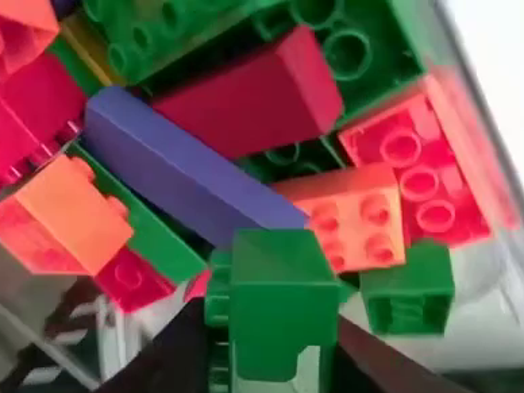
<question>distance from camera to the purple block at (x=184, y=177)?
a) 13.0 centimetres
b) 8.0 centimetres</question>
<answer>a</answer>
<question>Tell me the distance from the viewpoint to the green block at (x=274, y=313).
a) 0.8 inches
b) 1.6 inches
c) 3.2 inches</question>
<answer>c</answer>
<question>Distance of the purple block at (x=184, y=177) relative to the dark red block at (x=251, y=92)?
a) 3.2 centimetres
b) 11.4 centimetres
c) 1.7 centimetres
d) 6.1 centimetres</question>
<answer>a</answer>
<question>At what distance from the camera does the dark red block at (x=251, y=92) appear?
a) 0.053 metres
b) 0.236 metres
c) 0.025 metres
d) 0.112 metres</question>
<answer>d</answer>
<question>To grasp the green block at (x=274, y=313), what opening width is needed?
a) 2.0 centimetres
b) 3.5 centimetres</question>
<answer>a</answer>
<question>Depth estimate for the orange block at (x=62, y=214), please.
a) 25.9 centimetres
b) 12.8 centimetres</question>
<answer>b</answer>
